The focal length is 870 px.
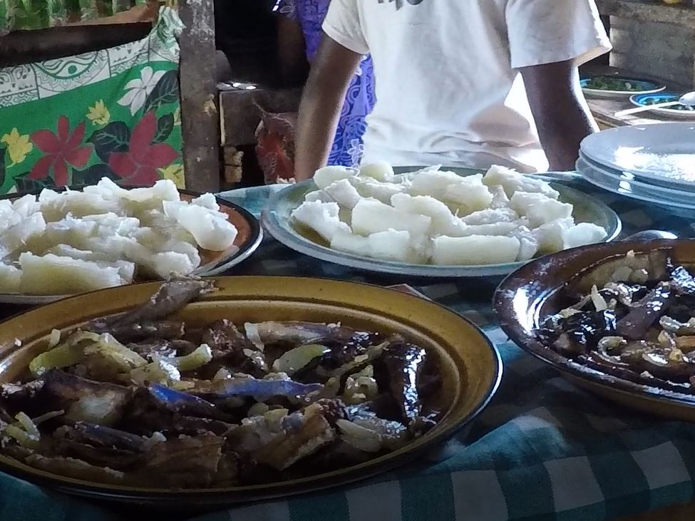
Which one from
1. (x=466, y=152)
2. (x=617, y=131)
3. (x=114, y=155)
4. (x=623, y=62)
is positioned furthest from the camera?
(x=623, y=62)

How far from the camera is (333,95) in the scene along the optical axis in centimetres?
224

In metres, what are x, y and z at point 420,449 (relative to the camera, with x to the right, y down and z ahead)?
(0.05, 0.13, 0.60)

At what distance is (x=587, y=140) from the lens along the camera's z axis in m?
1.45

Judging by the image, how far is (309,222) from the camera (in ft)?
3.69

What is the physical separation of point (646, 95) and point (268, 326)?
113 inches

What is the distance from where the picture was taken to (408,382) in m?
0.71

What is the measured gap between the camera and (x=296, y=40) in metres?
3.10

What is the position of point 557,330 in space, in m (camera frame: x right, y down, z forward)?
(0.19, 0.06, 0.79)

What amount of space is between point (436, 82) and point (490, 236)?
3.10 feet

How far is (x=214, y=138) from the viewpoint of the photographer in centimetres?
290

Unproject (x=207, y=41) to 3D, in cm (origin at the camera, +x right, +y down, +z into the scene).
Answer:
(-44, -69, 277)

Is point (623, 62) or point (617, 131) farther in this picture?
point (623, 62)

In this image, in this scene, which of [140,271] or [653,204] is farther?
[653,204]

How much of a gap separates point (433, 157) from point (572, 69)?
1.19ft

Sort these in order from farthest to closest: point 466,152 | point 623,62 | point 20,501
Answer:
point 623,62, point 466,152, point 20,501

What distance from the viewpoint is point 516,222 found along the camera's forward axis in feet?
3.54

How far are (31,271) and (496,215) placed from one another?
55 centimetres

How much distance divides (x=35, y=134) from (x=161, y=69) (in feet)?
1.38

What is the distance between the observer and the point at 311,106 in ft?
7.37

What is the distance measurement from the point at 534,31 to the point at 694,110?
1717 millimetres

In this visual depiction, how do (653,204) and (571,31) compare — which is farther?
(571,31)

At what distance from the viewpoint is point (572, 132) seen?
1680 millimetres
